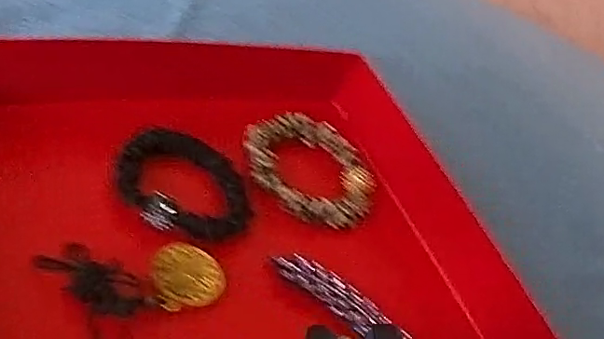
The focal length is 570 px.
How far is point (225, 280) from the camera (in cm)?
20.4
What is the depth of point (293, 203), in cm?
23.8
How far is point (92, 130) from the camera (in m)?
0.219
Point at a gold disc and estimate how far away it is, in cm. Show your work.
Position in the image: (188, 276)
Edges: (151, 280), (223, 271)
Size in pixels = √((223 − 151)² + (280 − 271)²) = 73 px
Real size ≈ 2.6 cm
Depth = focal length × real size / size in pixels = 570 × 2.6 / 73 = 20.3 cm
